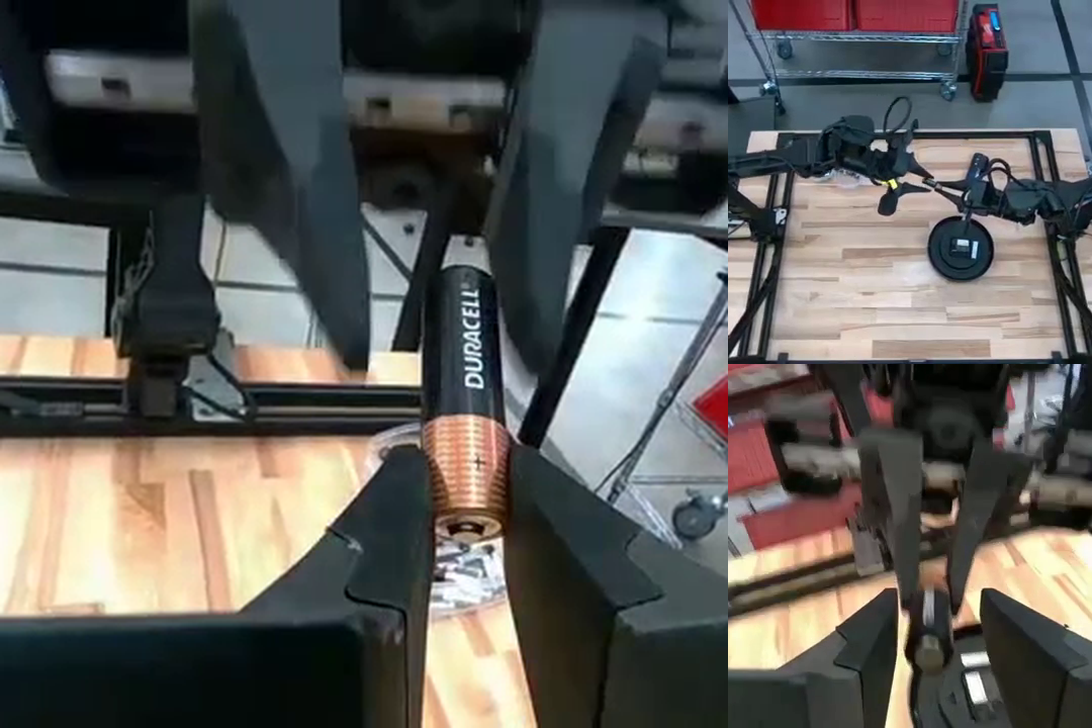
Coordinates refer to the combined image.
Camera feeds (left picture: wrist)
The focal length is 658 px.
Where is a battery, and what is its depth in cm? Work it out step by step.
Location: (466, 395)
Opposite edges: (423, 405), (502, 405)
Apparent size = 502 − 423 = 79 px
Actual size ≈ 1.3 cm
Distance from the camera = focal length × actual size ÷ apparent size = 658 × 1.3 ÷ 79 = 10.8 cm
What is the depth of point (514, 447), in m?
0.102
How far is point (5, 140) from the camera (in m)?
0.876
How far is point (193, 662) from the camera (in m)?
0.034
